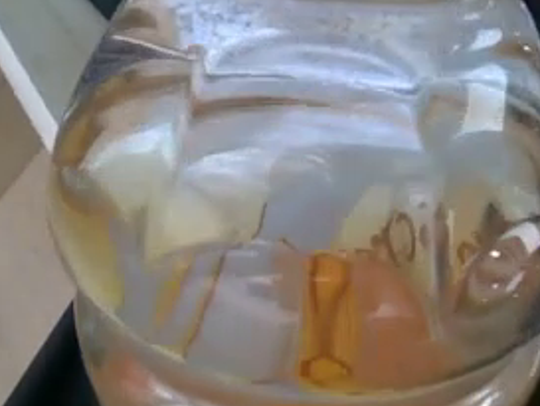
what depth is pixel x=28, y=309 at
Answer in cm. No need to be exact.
112 cm
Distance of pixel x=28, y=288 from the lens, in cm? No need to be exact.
113 cm
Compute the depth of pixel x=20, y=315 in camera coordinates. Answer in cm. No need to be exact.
113 cm
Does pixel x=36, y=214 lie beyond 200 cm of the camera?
nope
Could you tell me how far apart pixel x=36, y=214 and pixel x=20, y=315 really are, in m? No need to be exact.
0.18 m
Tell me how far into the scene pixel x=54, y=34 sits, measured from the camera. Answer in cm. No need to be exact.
65 cm
